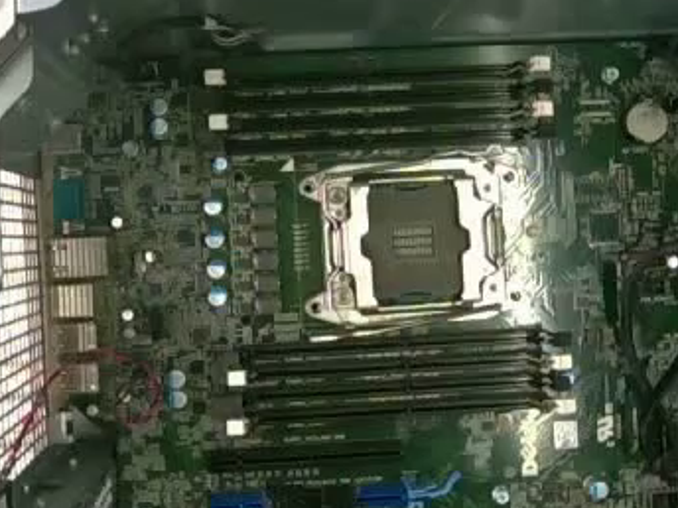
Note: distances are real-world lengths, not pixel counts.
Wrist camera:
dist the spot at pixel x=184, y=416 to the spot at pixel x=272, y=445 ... 1.7 inches.
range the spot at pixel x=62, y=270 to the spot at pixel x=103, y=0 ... 5.0 inches.
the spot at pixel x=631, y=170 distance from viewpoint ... 15.0 inches.
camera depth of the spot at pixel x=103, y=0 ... 9.5 inches.
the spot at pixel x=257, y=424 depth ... 14.1 inches.
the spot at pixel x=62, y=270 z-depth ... 12.7 inches.
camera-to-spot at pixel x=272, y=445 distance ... 14.2 inches.
